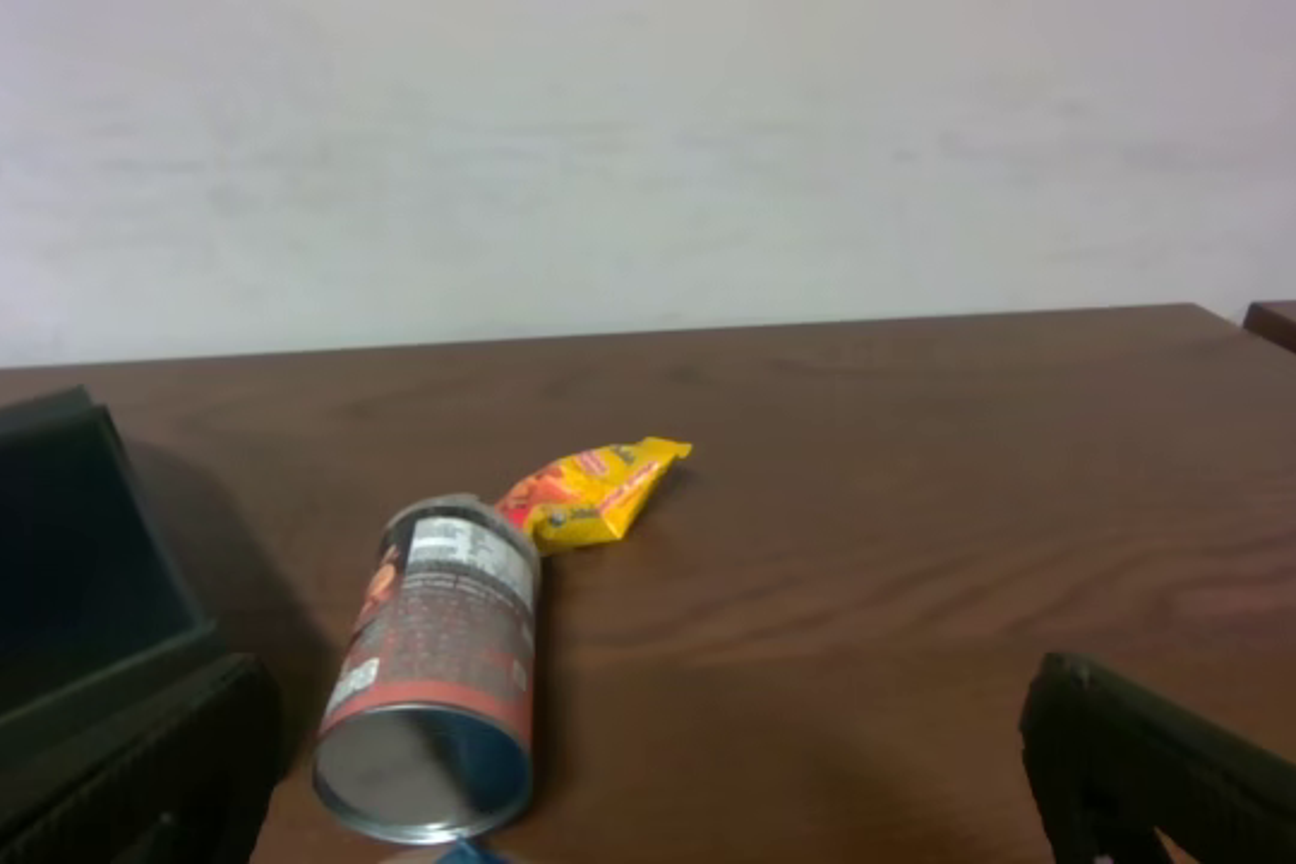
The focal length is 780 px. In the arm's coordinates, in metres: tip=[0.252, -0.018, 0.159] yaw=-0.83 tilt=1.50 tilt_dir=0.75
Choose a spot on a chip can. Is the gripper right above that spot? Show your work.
Chip can: pixel (421, 764)
Going straight down, the gripper lands: below the picture
Gap right in the picture ~ -0.072 m
Gap up in the picture ~ 0.089 m
Picture right, in the arm's axes = (cos(yaw), sin(yaw)) = (cos(-0.83), sin(-0.83)) = (0.675, -0.738)
Picture up, in the arm's axes = (-sin(yaw), cos(yaw)) = (0.738, 0.675)
Move = gap right * picture right + gap up * picture up = -0.072 * (0.675, -0.738) + 0.089 * (0.738, 0.675) = (0.017, 0.113) m
New position = tip + move = (0.252, -0.018) + (0.017, 0.113) = (0.269, 0.095) m
Length of the move = sqrt(0.017**2 + 0.113**2) = 0.114 m
Lined up (within 0.02 m)? 0.114 >= 0.02, so no
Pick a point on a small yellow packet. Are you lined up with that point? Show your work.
Small yellow packet: pixel (577, 502)
Going straight down, the gripper lands: below the picture
Gap right in the picture ~ -0.039 m
Gap up in the picture ~ 0.247 m
Picture right, in the arm's axes = (cos(yaw), sin(yaw)) = (cos(-0.83), sin(-0.83)) = (0.675, -0.738)
Picture up, in the arm's axes = (-sin(yaw), cos(yaw)) = (0.738, 0.675)
Move = gap right * picture right + gap up * picture up = -0.039 * (0.675, -0.738) + 0.247 * (0.738, 0.675) = (0.156, 0.196) m
New position = tip + move = (0.252, -0.018) + (0.156, 0.196) = (0.408, 0.178) m
Length of the move = sqrt(0.156**2 + 0.196**2) = 0.251 m
Lined up (within 0.02 m)? 0.251 >= 0.02, so no
